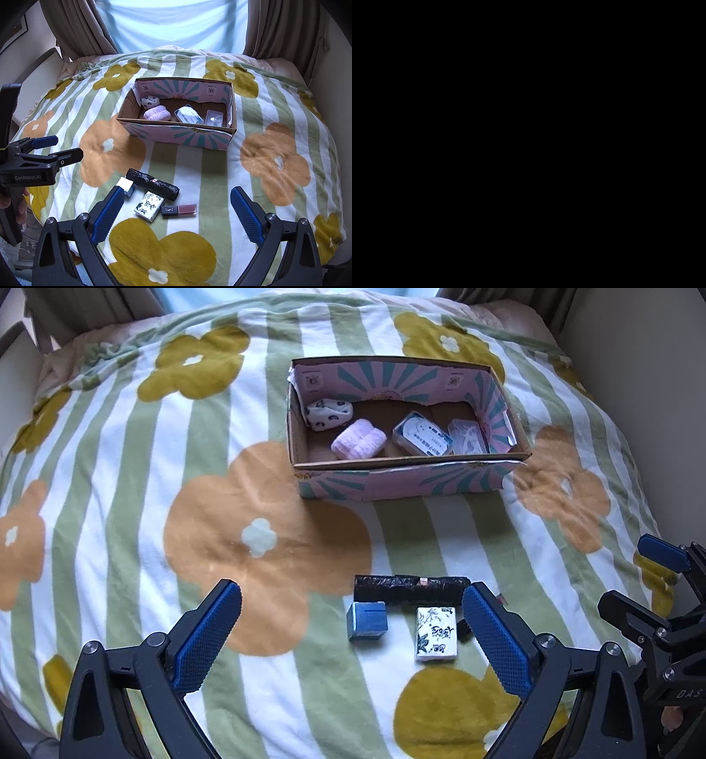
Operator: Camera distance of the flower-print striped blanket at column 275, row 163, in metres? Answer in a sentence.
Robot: Seen from the camera, the flower-print striped blanket at column 275, row 163 lies at a depth of 0.328 metres.
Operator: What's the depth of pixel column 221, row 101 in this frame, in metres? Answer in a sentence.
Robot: Pixel column 221, row 101 appears at a camera distance of 0.414 metres.
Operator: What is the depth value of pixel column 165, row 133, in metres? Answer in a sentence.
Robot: Pixel column 165, row 133 lies at roughly 0.360 metres from the camera.
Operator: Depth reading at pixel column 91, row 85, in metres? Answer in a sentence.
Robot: In camera coordinates, pixel column 91, row 85 has a depth of 0.569 metres.
